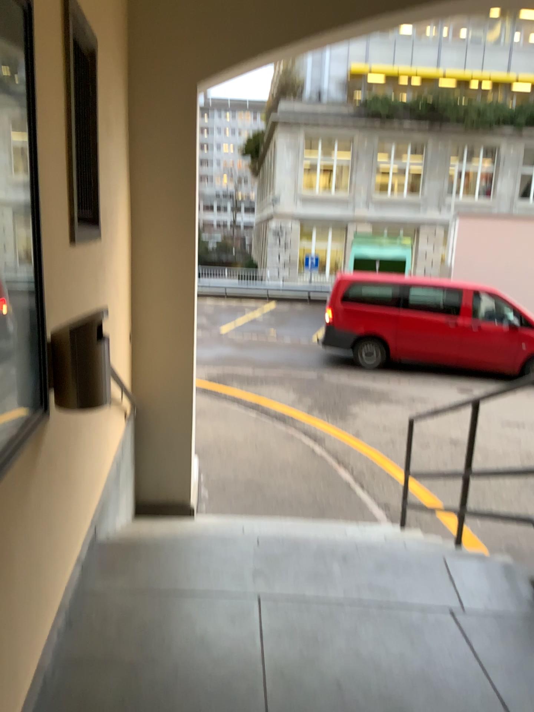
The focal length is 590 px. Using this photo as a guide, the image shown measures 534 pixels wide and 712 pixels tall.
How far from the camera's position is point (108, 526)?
2.92 meters

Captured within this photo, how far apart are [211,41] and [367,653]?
3820mm

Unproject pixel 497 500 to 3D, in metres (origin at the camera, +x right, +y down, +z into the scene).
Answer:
(1.19, 0.78, 3.01)

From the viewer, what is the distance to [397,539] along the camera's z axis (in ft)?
8.99

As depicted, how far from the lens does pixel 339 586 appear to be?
2412mm

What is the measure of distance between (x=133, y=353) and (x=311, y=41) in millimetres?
2492

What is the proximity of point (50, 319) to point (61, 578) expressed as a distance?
3.02 feet

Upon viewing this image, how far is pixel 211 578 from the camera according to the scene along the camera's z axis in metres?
2.41

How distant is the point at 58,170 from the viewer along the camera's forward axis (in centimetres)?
202

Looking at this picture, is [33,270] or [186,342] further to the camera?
[186,342]

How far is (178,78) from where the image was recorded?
159 inches

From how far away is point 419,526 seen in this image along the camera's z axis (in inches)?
140

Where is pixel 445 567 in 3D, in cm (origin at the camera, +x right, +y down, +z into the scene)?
(79, 97, 259)

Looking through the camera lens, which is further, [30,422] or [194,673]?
[194,673]

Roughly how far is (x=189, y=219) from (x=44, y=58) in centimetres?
241

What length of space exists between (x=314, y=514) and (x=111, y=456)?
2051 mm

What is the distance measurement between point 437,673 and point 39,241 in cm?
184

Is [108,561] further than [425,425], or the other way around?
[425,425]

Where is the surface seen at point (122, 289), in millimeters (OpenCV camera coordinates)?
(-872, -358, 3570)

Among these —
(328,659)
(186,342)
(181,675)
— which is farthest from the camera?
(186,342)

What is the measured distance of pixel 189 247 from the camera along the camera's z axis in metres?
4.27

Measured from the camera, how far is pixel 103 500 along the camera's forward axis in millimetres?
2834

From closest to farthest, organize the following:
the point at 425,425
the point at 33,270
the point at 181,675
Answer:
the point at 33,270, the point at 181,675, the point at 425,425
